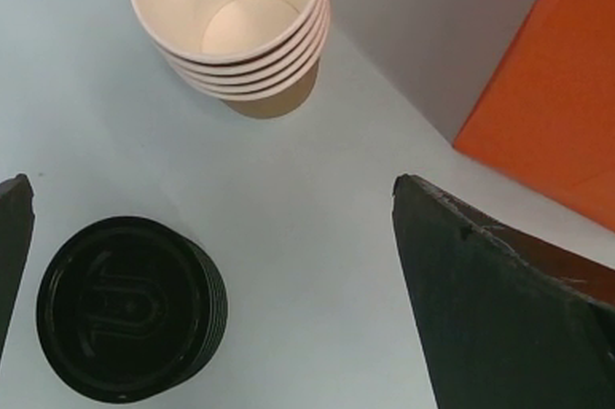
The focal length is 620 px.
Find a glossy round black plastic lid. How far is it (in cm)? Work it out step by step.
Location: (133, 298)
Endpoints: (78, 233), (177, 383)
Apparent size = sqrt((177 - 78)**2 + (383 - 233)**2) = 180 px
Real size ~ 9.0 cm
Distance = focal length * real size / apparent size = 620 * 9.0 / 180 = 31.0 cm
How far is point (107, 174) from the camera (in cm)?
41.0
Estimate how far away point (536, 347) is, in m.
0.083
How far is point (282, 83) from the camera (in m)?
0.307
